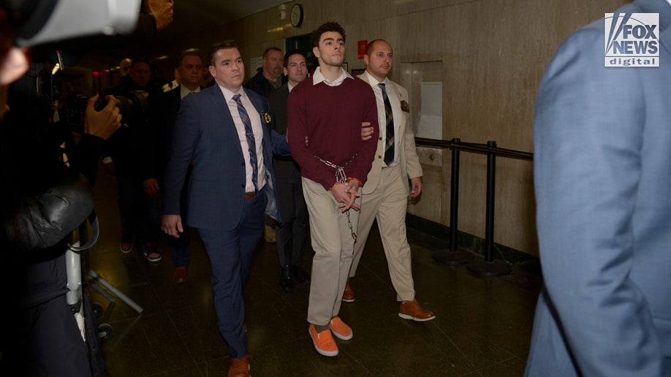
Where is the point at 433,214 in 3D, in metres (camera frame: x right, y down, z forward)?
(1.10, 0.29, 5.89)

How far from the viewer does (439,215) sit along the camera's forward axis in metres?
5.82

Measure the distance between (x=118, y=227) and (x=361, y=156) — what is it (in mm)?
4252

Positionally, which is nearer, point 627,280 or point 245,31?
point 627,280

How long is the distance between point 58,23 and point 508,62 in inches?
186

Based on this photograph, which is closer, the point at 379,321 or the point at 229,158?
the point at 229,158

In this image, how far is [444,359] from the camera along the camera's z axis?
123 inches

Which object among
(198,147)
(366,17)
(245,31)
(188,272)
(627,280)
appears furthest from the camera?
(245,31)

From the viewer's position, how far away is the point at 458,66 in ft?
17.3

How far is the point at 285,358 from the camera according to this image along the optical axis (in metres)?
3.17

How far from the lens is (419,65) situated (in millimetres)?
5941

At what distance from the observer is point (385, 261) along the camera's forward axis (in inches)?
195

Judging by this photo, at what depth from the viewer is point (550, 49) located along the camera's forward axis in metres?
4.31

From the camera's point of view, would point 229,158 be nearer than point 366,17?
Yes

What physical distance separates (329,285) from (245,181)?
82 centimetres

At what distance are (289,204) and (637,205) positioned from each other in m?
3.55

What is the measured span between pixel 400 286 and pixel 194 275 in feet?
6.37

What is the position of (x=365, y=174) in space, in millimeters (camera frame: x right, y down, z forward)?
(183, -88, 3250)

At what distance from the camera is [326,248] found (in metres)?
3.14

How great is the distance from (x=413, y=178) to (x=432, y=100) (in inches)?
84.8

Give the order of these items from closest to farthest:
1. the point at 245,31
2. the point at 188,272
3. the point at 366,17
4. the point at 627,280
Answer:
the point at 627,280, the point at 188,272, the point at 366,17, the point at 245,31

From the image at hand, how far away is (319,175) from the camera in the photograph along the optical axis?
10.1 ft

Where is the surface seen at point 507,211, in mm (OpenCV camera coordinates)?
(1600, 214, 4891)
